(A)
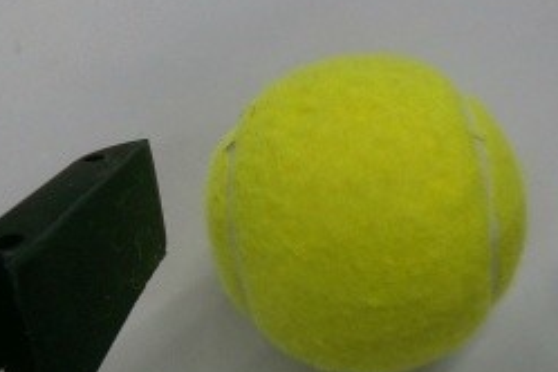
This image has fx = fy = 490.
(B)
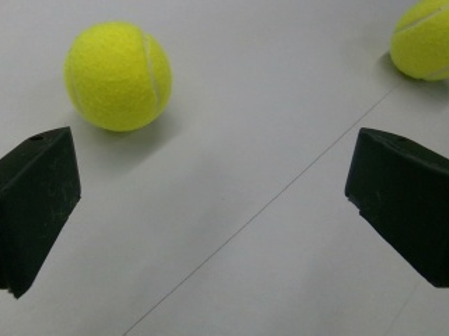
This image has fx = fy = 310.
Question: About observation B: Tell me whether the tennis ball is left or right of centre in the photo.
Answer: left

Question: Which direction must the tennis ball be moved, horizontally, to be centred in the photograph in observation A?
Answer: left

